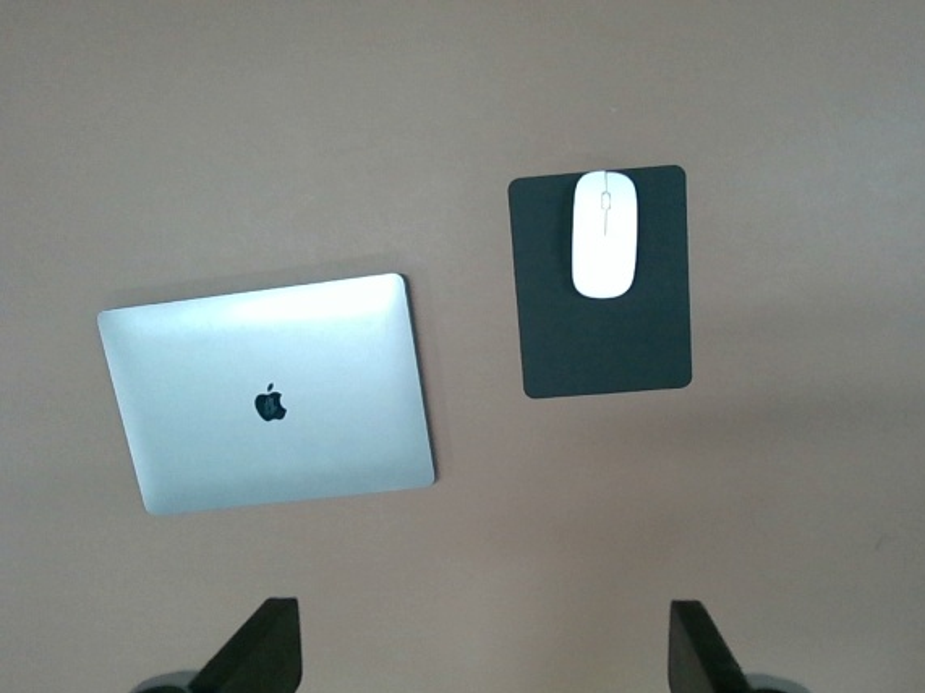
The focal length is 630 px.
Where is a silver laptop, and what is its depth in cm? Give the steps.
Pixel: (279, 395)
Edges: (122, 416), (418, 379)
Span in pixels = √((418 - 122)² + (416 - 379)²) = 298 px
Physical span ≈ 30.6 cm
Depth = focal length · physical span / span in pixels = 630 · 30.6 / 298 = 64.7 cm
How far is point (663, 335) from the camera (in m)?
0.609
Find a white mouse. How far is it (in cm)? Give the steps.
Pixel: (606, 195)
Edges: (605, 170), (605, 298)
Span in pixels = 298 - 170 = 128 px
Physical span ≈ 11.4 cm
Depth = focal length · physical span / span in pixels = 630 · 11.4 / 128 = 56.1 cm
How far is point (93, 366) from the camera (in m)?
0.624
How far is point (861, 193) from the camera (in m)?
0.580
